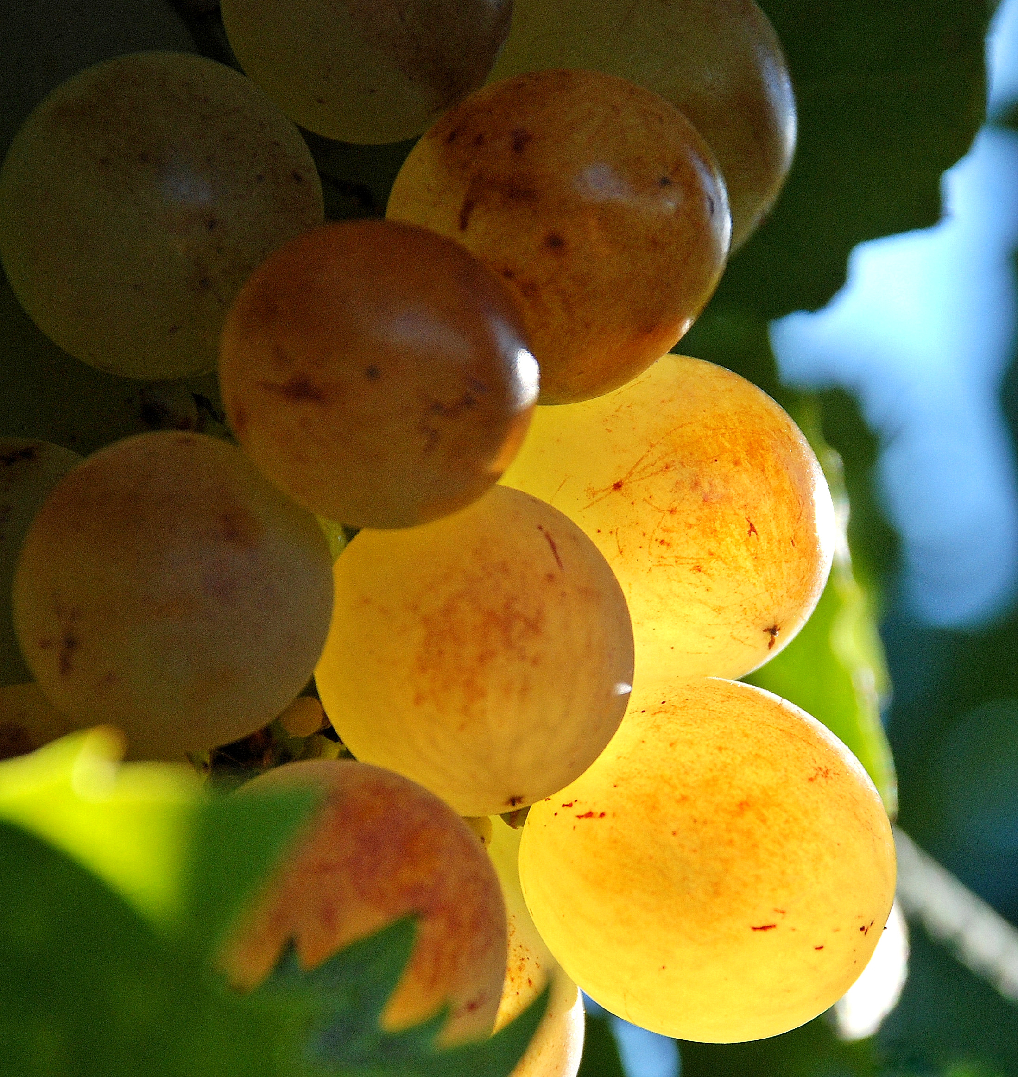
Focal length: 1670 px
Taking depth into account, the grape @ <713, 866> and pixel <730, 107> are 1.6 in apart.
The estimated depth of the grape @ <713, 866> from the camera is 3.2 in.
From the lens, pixel <730, 107> is about 3.5 in away.
The distance from pixel <665, 126> to pixel <710, 512> is 0.8 in.
Pixel <588, 812> appears at a camera distance of 3.3 in.
